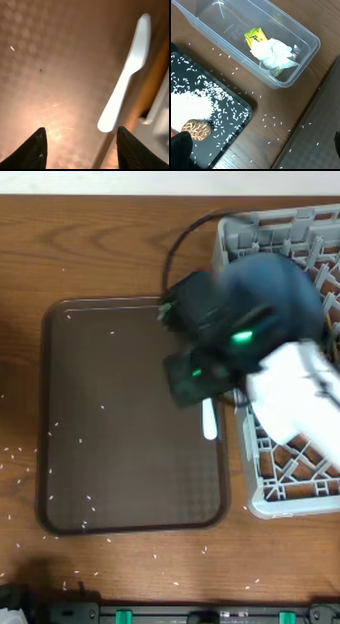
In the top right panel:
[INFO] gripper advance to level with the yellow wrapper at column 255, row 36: 31.2 cm
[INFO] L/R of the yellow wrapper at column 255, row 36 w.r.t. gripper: left
